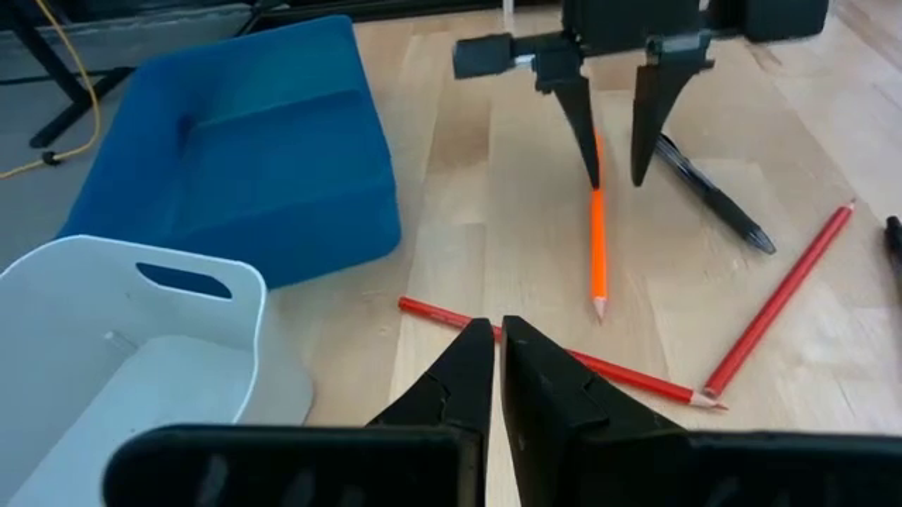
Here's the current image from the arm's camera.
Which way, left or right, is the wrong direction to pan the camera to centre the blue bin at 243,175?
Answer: Right.
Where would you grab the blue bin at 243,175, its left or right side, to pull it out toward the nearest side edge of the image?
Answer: Left.
